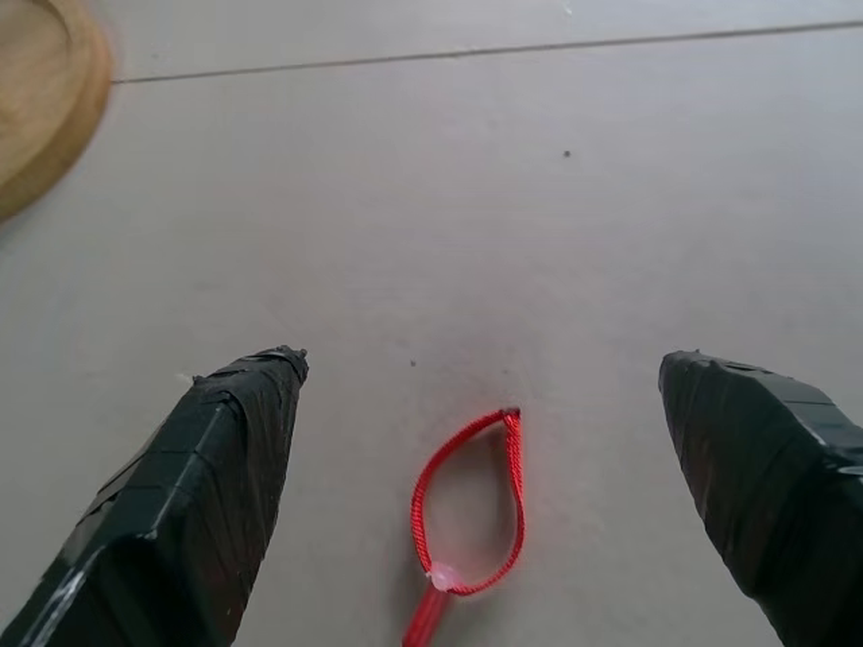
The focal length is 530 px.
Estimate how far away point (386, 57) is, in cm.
21.9
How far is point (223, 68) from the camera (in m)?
0.229
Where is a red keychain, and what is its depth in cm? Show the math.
Pixel: (445, 585)
Edge pixels: (411, 524), (523, 531)
Size in pixels = sqrt((523 - 411)^2 + (531 - 524)^2) = 112 px
True size ≈ 2.9 cm
Distance = focal length * true size / size in pixels = 530 * 2.9 / 112 = 13.7 cm
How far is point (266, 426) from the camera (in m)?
0.081
